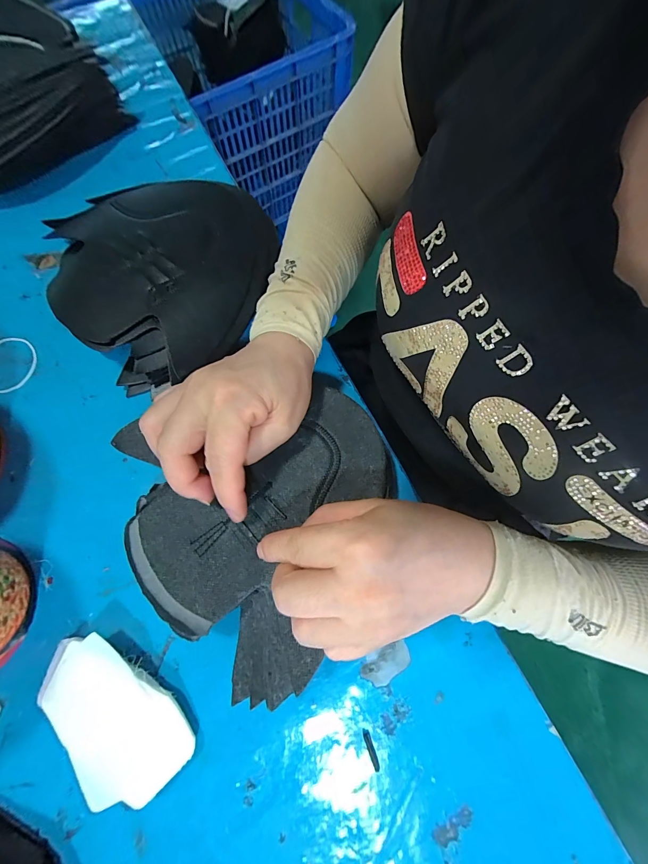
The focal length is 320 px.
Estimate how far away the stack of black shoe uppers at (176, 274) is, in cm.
30.4
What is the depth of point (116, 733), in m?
0.20
